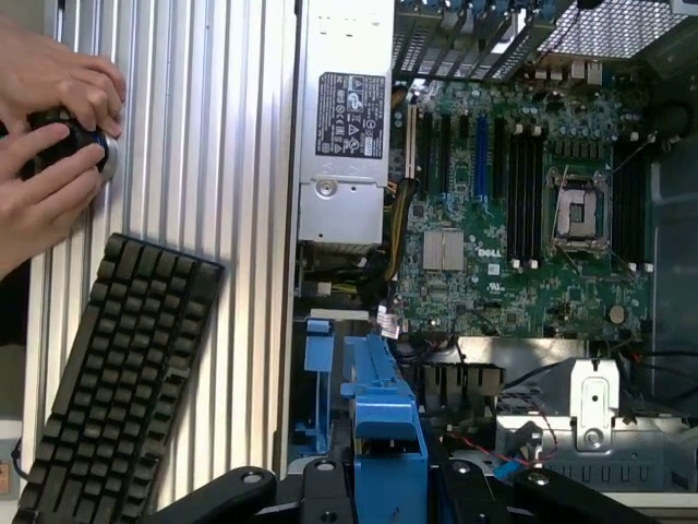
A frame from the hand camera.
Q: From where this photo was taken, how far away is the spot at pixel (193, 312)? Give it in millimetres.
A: 443 mm
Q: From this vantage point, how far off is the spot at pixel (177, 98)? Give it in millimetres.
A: 482 mm
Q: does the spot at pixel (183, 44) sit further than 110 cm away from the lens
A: no
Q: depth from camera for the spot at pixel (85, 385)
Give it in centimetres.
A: 44.3 cm
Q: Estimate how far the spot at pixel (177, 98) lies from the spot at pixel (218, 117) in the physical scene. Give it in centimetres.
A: 5.1 cm
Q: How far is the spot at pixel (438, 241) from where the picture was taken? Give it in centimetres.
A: 47.2 cm
